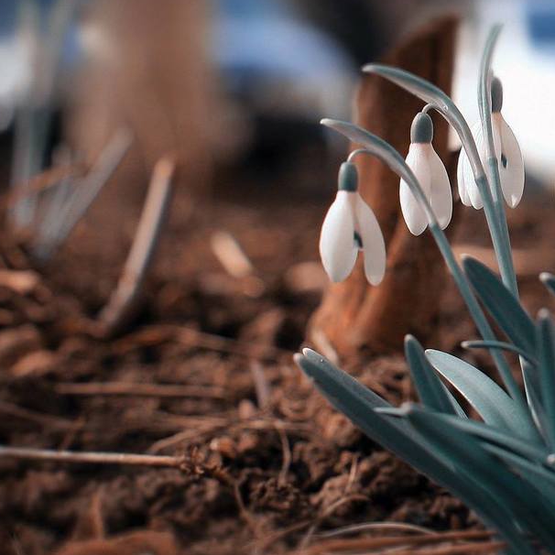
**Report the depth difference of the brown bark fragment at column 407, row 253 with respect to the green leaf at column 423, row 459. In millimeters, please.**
94 millimetres

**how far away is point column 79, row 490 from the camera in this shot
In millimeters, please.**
328 millimetres

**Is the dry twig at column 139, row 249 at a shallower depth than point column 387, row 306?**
no

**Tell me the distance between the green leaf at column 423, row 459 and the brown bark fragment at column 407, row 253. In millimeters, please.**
103 millimetres

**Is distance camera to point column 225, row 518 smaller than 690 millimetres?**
yes

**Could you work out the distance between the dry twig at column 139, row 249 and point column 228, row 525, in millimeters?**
153 millimetres

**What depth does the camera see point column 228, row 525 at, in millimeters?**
311 millimetres

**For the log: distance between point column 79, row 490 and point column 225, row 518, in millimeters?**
37 millimetres

